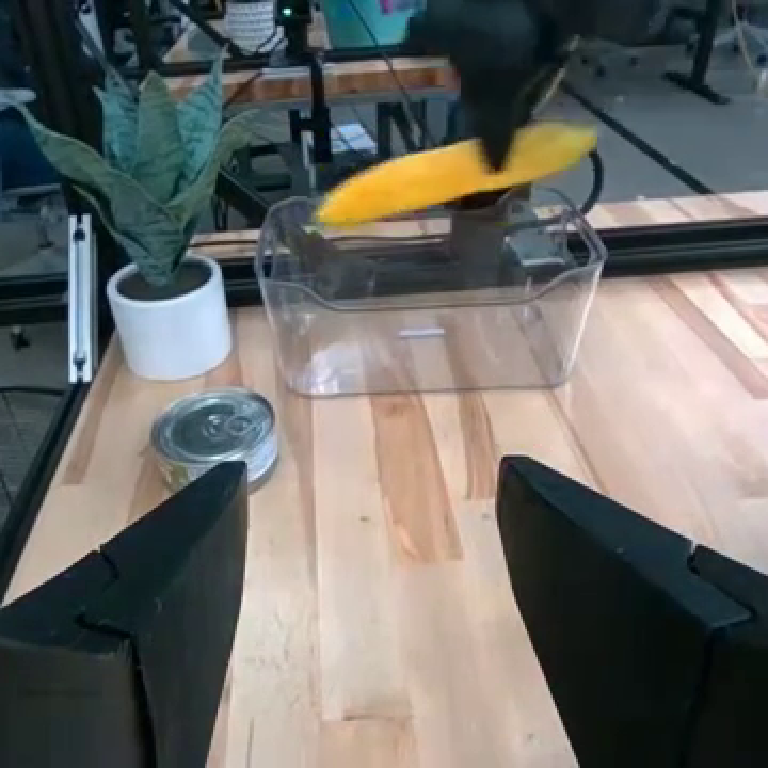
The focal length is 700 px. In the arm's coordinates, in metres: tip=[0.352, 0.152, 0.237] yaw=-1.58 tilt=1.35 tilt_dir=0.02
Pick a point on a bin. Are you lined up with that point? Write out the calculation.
Bin: at (429, 301)
Where the gripper would land, going straight down: below the image
Gap right in the image ≈ 0.047 m
Gap up in the image ≈ 0.364 m
Image right, in the arm's axes = (cos(yaw), sin(yaw)) = (cos(-1.58), sin(-1.58)) = (-0.009, -1.000)
Image up, in the arm's axes = (-sin(yaw), cos(yaw)) = (1.000, -0.009)
Move = gap right × image right + gap up × image up = 0.047 × (-0.009, -1.000) + 0.364 × (1.000, -0.009) = (0.364, -0.050) m
Target = tip + move = (0.352, 0.152) + (0.364, -0.050) = (0.716, 0.102) m
Length of the move = √(0.364² + (-0.050)²) = 0.367 m
Lined up (within 0.02 m)? 0.367 ≥ 0.02, so no
